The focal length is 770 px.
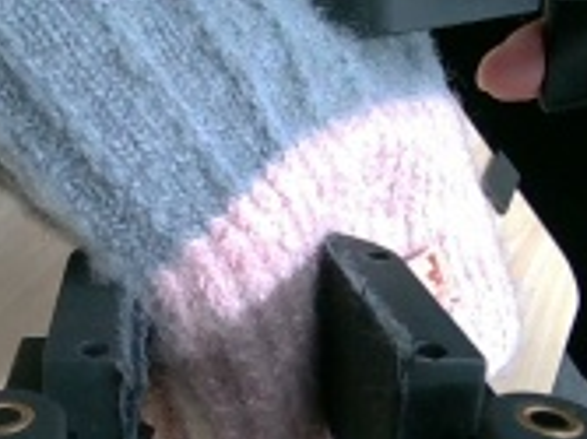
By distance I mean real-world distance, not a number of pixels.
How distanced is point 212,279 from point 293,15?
0.175ft

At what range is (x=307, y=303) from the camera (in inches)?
3.78

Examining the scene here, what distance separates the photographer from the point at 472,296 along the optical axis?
0.426ft

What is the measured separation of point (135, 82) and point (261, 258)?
0.083 feet

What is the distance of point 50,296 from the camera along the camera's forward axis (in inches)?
8.33

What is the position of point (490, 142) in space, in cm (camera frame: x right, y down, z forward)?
(11.6, -4.7, 49.4)

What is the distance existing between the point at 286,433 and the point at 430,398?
28mm

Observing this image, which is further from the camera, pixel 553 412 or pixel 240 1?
pixel 240 1

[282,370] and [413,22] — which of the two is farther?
[413,22]

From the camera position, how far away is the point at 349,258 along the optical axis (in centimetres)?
9.2

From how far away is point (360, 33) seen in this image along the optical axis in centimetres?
12.7

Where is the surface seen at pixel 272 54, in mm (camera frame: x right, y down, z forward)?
(-3, -22, 102)

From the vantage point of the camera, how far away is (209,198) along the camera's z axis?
8.8cm

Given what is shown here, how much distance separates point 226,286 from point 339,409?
0.77 inches

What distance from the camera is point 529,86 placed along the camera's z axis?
18.4 centimetres

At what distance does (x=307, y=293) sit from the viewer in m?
0.096

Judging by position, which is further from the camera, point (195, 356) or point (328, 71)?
point (328, 71)

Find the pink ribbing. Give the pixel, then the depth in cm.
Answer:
(261,356), 9.1 cm
